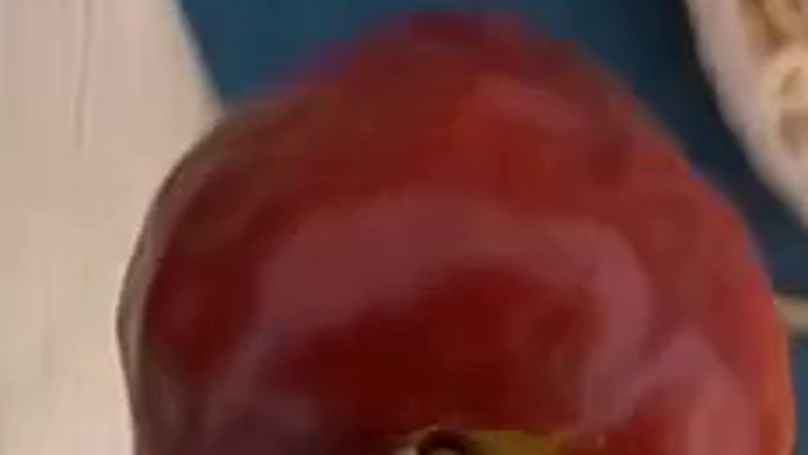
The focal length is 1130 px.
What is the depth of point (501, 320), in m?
0.10
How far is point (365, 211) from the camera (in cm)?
10.7
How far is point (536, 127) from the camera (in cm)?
11.3
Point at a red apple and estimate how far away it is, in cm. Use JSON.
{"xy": [456, 313], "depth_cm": 10.5}
